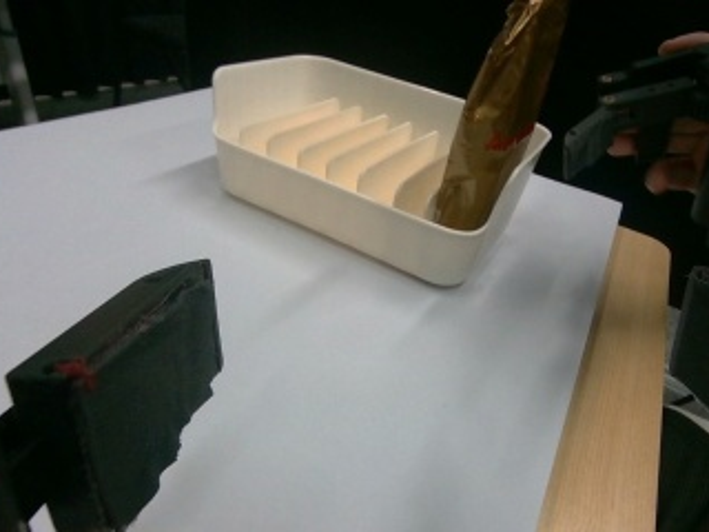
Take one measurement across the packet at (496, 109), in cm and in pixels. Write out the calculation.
True size ≈ 4.3 cm
Endpoints: (468, 99), (535, 124)
Apparent size = sqrt((535 - 468)^2 + (124 - 99)^2) = 72 px
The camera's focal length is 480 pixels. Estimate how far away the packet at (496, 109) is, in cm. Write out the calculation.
Depth = focal length * true size / apparent size = 480 * 4.3 / 72 = 28.7 cm
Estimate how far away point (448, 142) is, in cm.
40.8
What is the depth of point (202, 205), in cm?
36.7
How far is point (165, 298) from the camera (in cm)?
7.4
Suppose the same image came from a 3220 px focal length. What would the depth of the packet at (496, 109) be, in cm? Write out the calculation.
Depth = focal length * true size / apparent size = 3220 * 4.3 / 72 = 192.3 cm
